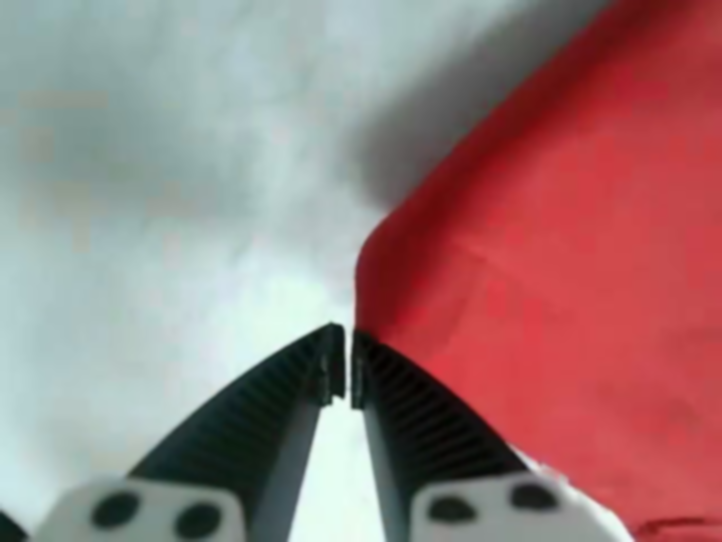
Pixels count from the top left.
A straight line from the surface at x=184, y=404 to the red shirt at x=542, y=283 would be 14.3 cm long.
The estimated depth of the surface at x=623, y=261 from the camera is 16.3 cm.
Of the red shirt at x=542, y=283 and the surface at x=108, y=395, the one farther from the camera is the surface at x=108, y=395.
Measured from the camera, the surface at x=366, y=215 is 16.7 cm away.
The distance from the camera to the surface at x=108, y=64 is 14.8 cm.
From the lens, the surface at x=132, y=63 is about 14.8 cm away.
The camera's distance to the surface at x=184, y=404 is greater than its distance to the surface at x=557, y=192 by 5.0 cm.
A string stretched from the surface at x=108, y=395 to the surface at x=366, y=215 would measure 12.6 cm.
